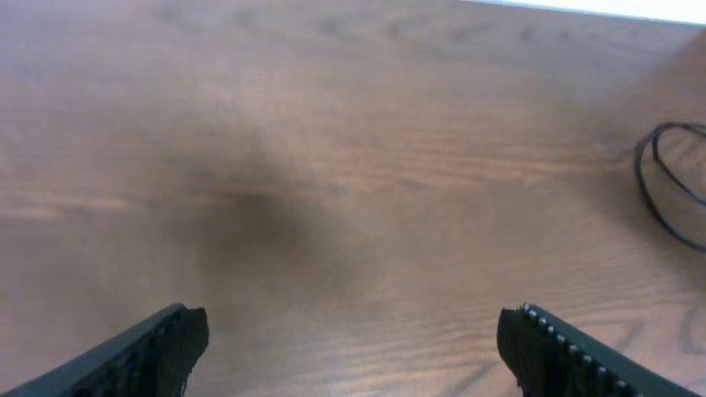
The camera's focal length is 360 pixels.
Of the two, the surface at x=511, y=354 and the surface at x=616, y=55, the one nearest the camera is the surface at x=511, y=354.
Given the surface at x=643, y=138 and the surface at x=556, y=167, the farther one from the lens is the surface at x=643, y=138.
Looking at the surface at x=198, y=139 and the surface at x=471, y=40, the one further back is the surface at x=471, y=40.
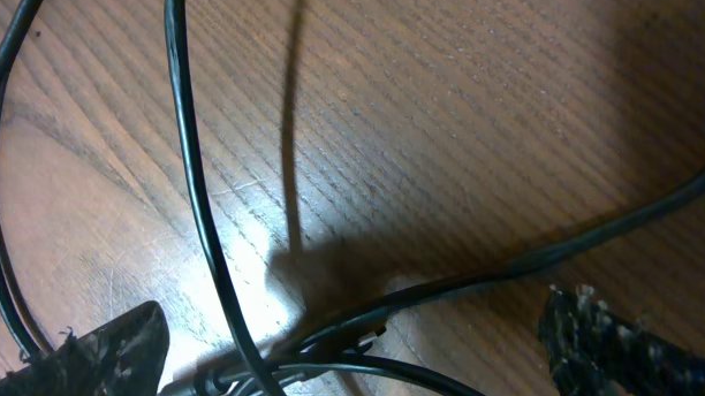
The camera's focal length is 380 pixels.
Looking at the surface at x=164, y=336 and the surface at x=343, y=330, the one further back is the surface at x=343, y=330.
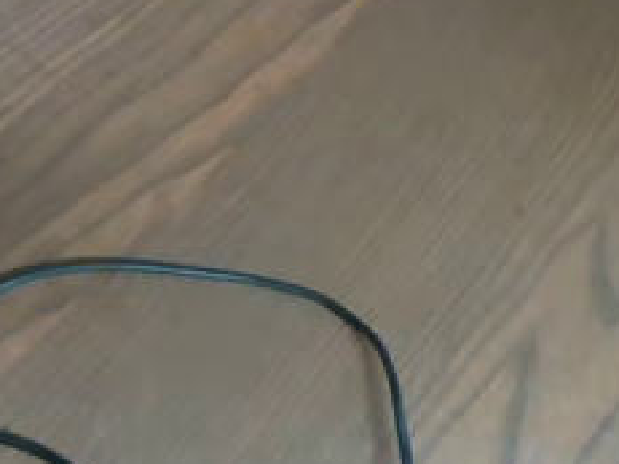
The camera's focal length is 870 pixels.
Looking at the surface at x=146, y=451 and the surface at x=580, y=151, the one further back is the surface at x=580, y=151.
